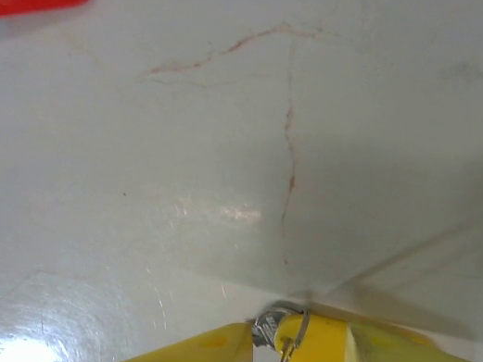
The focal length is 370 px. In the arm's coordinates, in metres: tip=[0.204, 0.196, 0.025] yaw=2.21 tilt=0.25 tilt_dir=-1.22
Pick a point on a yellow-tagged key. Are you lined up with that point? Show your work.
Yellow-tagged key: pixel (315, 345)
Where the gripper would land: (307, 315)
Error right in the picture ≈ 0.003 m
Error up in the picture ≈ -0.009 m
Picture right, in the arm's axes = (cos(yaw), sin(yaw)) = (cos(2.21), sin(2.21)) = (-0.597, 0.803)
Picture up, in the arm's axes = (-sin(yaw), cos(yaw)) = (-0.803, -0.597)
Move = error right × picture right + error up × picture up = 0.003 × (-0.597, 0.803) + (-0.009) × (-0.803, -0.597) = (0.005, 0.008) m
Goal = tip + move = (0.204, 0.196) + (0.005, 0.008) = (0.209, 0.204) m
Length of the move = √(0.005² + 0.008²) = 0.009 m
Lined up (within 0.02 m)? 0.009 < 0.02, so yes
